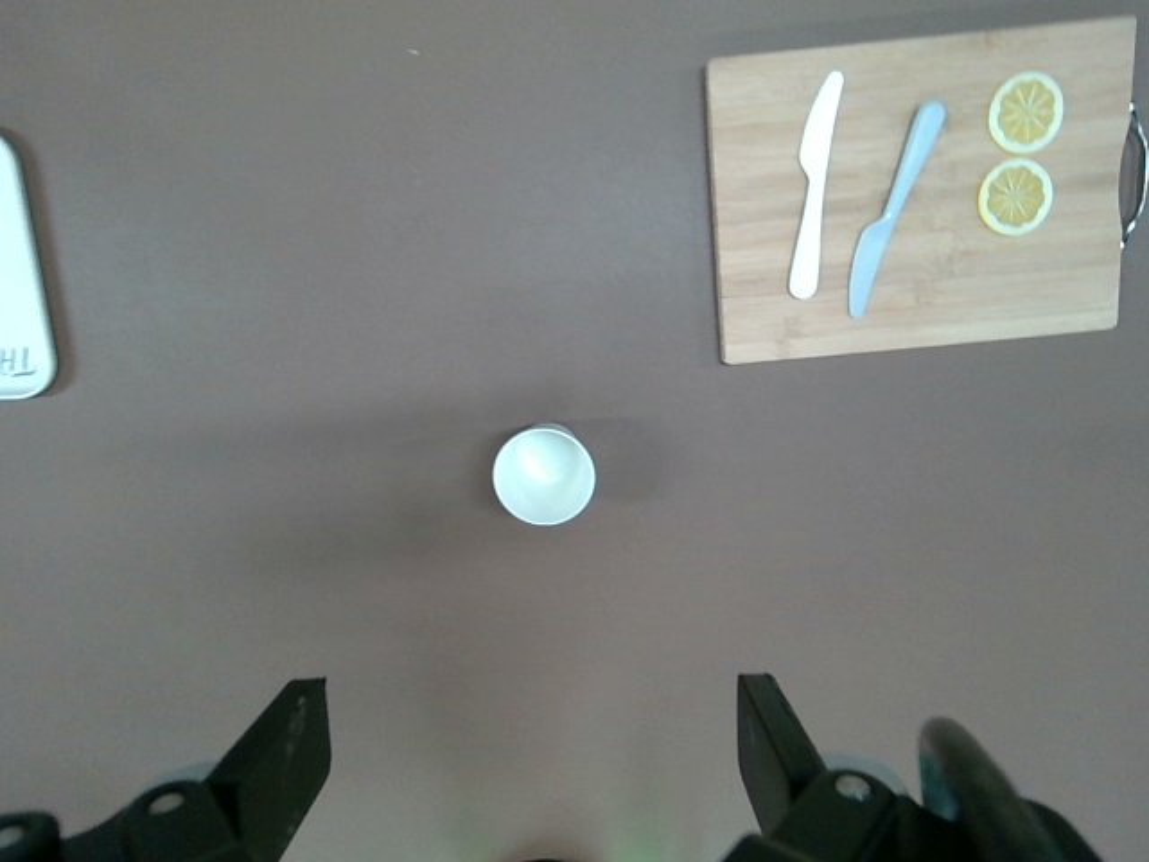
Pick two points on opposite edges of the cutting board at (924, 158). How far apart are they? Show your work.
Actual span ≈ 24.2 cm
Edges: (914, 38), (942, 345)
Span in pixels = √((942 - 914)² + (345 - 38)²) = 308 px
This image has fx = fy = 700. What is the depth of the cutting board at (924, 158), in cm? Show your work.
Depth = focal length · actual span / span in pixels = 700 · 24.2 / 308 = 55.0 cm
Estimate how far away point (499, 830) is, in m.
0.678
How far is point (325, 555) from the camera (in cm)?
62.5
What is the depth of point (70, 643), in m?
0.641
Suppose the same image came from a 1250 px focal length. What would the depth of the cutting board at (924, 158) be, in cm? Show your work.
Depth = focal length · actual span / span in pixels = 1250 · 24.2 / 308 = 98.2 cm
